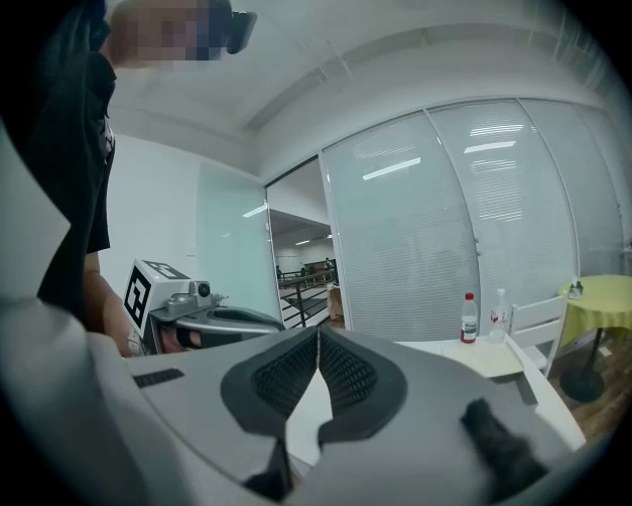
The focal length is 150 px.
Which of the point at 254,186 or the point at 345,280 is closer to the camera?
the point at 345,280

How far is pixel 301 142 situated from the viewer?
1.598 meters

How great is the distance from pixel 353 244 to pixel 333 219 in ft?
1.020

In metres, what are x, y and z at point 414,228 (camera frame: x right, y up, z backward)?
(0.758, 0.190, -1.040)

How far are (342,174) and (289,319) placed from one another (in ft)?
7.176

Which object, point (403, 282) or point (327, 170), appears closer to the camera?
point (403, 282)

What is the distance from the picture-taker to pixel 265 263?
1815 mm

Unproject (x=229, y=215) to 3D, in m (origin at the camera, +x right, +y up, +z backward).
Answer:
(-0.940, 0.410, -1.502)

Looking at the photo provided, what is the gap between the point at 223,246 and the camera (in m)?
1.402

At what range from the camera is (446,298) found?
91.0cm

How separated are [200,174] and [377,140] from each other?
1.765 metres

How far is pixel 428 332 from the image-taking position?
96.8cm

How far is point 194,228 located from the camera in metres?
1.175

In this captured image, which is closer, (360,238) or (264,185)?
(360,238)

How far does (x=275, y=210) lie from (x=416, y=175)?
189.6cm

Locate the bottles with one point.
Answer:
(468,315)

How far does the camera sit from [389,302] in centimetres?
115.4

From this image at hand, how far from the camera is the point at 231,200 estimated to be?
1.536 meters
